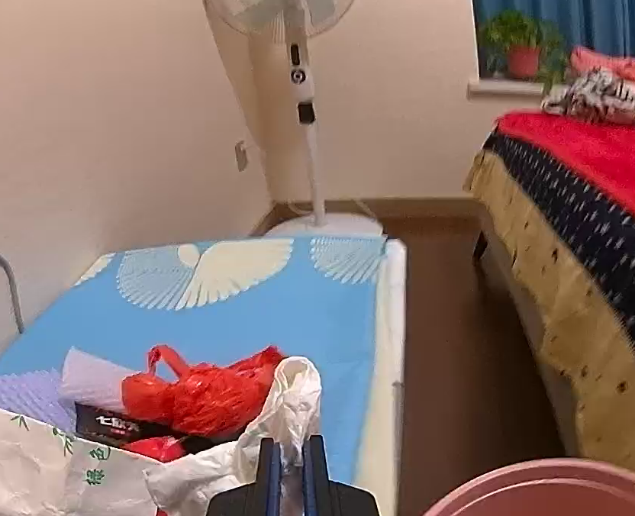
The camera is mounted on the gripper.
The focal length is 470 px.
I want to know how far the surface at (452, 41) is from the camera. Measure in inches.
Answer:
57.6in
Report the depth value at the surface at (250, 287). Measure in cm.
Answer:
57.8cm
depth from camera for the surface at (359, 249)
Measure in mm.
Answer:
599mm
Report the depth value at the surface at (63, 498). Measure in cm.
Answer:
18.2cm
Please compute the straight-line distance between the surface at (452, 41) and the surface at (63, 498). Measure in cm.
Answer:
166.0cm
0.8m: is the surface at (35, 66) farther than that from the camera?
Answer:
no
